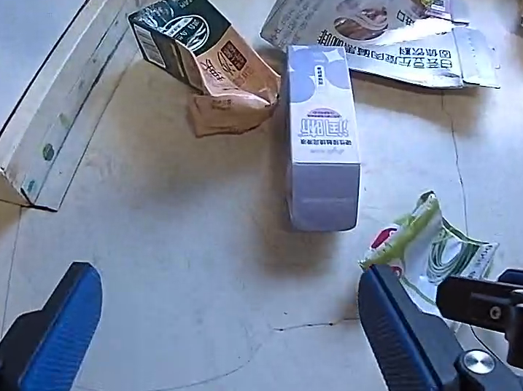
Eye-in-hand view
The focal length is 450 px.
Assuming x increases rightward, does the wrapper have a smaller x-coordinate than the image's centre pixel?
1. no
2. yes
1
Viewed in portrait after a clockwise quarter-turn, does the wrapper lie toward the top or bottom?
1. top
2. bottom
2
